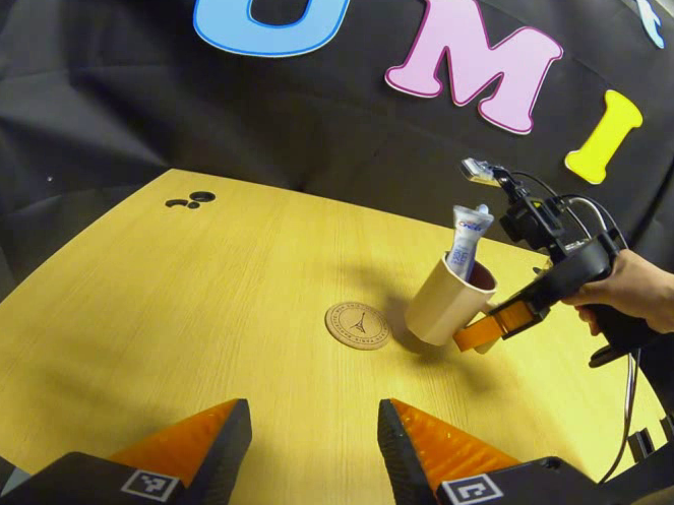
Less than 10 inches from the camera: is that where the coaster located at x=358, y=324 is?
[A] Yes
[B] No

B

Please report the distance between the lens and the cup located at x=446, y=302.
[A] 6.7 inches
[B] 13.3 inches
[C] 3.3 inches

B

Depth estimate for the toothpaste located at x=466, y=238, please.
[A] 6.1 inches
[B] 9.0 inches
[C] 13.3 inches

C

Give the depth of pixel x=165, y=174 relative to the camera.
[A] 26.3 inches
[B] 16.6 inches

A

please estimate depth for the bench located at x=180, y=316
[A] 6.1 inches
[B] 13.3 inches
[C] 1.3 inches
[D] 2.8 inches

B

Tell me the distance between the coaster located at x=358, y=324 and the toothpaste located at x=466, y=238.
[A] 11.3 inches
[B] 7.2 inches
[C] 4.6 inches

B

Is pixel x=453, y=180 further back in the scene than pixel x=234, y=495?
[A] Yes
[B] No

A

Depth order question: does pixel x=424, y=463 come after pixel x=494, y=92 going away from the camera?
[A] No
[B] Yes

A

